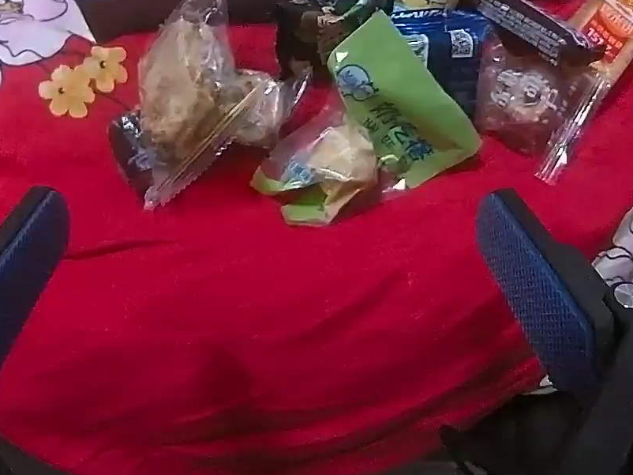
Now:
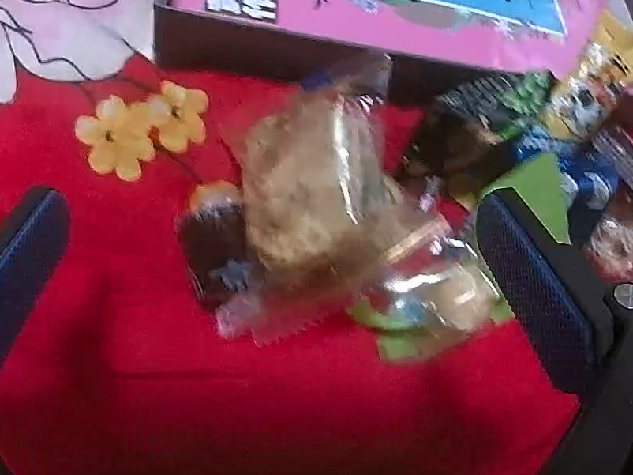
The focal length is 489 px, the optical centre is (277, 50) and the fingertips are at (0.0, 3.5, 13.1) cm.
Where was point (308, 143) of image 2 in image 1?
[164, 49]
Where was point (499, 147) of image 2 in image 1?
[342, 25]
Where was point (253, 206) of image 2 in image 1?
[143, 103]
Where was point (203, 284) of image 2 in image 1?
[126, 172]
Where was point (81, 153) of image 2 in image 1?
[45, 105]
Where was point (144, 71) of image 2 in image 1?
[80, 44]
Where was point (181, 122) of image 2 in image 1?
[107, 70]
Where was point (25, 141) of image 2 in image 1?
[10, 109]
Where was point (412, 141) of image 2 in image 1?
[278, 43]
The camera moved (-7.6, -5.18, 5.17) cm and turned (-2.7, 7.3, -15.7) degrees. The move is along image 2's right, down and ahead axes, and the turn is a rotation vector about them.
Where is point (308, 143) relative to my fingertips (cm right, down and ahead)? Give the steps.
In image 1: (164, 49)
Lens distortion: small
Corrected for the turn = (164, 49) rotated by (2.7, -7.3, 15.7) degrees = (104, -15)
Shift in x = 104 − 308 = -204 px
Pixels from centre = 104 − 277 = -173 px
Depth = (focal length × move right − pixels from centre × move ahead) / shift = (489 × (-7.6) − (-173) × 5.17) / (-204) = (-3716.4 − (-894.41)) / (-204) = -2821.99 / (-204) = 13.8 cm
Right of the camera = (x − centre x) × depth / focal length = (308 − 277) × 13.8 / 489 = 0.9 cm
Down from the camera = (y − centre y) × depth / focal length = (143 − 50) × 13.8 / 489 = 2.6 cm
From the fingertips = (right, down, depth) − fingertips = (0.9, 2.6, 13.8) − (0.0, 3.5, 13.1) = (0.9, -0.9, 0.7) cm
Between the fingers? maybe
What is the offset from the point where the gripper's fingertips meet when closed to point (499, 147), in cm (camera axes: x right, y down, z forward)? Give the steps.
In image 1: (342, 25)
Lens distortion: too large to triangulate
Depth by eye ≈ 16.4 cm
Right of the camera ≈ 8.1 cm
Down from the camera ≈ 3.5 cm
From the fingertips = (right, down, depth) − fingertips = (8.1, 3.5, 16.4) − (0.0, 3.5, 13.1) = (8.1, 0.0, 3.3) cm
Between the fingers? no
